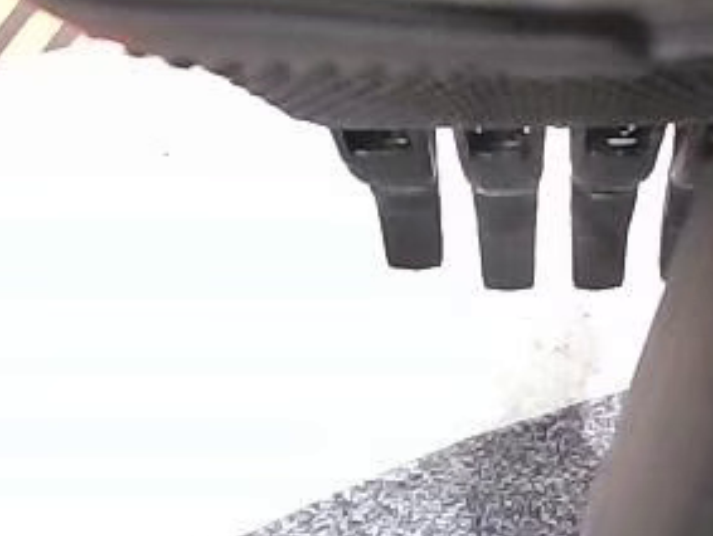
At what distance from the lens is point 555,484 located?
0.492m

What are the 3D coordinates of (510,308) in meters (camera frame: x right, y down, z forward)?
(0.109, 0.028, 0.540)

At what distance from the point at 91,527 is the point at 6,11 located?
0.426 meters

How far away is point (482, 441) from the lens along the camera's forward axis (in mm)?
513

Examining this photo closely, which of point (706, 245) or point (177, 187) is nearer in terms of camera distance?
point (706, 245)

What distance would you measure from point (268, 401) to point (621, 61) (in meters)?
0.516

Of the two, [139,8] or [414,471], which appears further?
[414,471]

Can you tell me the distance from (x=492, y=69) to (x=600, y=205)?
0.307ft

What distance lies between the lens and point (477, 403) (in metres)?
0.522

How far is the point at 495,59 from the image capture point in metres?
0.063

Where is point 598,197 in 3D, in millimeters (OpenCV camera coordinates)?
(48, -15, 146)

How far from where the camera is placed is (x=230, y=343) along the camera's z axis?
0.579 metres

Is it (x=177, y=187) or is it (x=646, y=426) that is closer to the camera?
(x=646, y=426)

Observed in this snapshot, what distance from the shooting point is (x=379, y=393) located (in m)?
0.542

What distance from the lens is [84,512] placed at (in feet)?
1.849

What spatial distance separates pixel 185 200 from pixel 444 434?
26.6cm

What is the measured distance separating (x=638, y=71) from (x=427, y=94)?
23 millimetres

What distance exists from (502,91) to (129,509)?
1.764ft

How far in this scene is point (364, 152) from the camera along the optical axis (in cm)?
12.3

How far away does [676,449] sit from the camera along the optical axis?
73 mm

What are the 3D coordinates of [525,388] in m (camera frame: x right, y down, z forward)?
(0.116, 0.084, 0.518)
